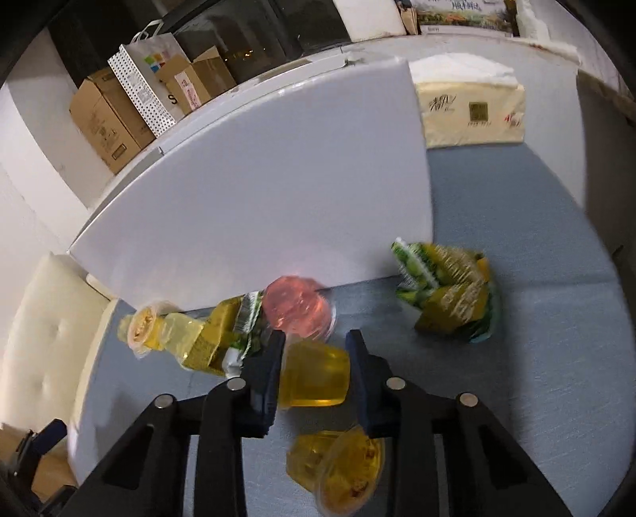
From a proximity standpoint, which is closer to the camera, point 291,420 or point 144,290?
point 291,420

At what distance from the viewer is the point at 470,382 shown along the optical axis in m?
0.095

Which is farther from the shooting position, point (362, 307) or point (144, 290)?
point (144, 290)

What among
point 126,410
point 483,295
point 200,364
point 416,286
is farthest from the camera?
point 126,410

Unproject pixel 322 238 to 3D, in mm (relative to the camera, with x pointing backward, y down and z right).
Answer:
(-122, -18, 4)

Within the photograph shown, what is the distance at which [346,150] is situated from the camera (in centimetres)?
8.3

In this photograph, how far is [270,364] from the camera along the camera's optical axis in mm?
88

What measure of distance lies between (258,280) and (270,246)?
34 millimetres

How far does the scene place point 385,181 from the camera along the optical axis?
94mm

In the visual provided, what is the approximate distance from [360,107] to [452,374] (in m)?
0.125

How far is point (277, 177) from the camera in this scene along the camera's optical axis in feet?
0.307

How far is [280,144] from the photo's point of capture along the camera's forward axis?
0.268 ft

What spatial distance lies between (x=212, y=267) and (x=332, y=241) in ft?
0.249

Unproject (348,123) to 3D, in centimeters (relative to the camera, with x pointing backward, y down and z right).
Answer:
(-7.4, -5.3, 1.2)

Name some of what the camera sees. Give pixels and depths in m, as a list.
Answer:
- pink cup (296,308): 0.132 m
- green-yellow packet (449,290): 0.096 m
- tissue pack (473,113): 0.166 m
- amber jelly cup (314,376): 0.101 m

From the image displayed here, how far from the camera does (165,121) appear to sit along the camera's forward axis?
1.874 feet

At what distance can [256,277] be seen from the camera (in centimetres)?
15.0

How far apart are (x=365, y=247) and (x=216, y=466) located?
4.55 inches
